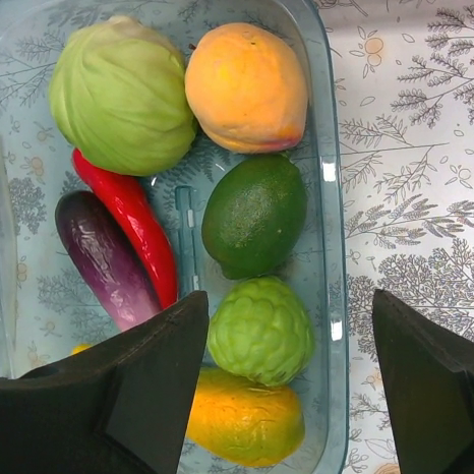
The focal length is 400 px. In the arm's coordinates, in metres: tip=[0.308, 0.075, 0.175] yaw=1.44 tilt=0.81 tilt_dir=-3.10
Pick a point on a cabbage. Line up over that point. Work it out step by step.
Cabbage: pixel (117, 99)
Where the gripper would land: (329, 258)
Gap right in the image ≈ -0.117 m
Gap up in the image ≈ 0.101 m
Image right, in the arm's axes = (cos(yaw), sin(yaw)) = (cos(1.44), sin(1.44)) = (0.130, 0.991)
Image up, in the arm's axes = (-sin(yaw), cos(yaw)) = (-0.991, 0.130)
Move = gap right × image right + gap up × image up = -0.117 × (0.130, 0.991) + 0.101 × (-0.991, 0.130) = (-0.115, -0.103) m
Target = tip + move = (0.308, 0.075) + (-0.115, -0.103) = (0.193, -0.028) m
Length of the move = √((-0.115)² + (-0.103)²) = 0.154 m
Already lined up (within 0.02 m)? 0.154 ≥ 0.02, so no
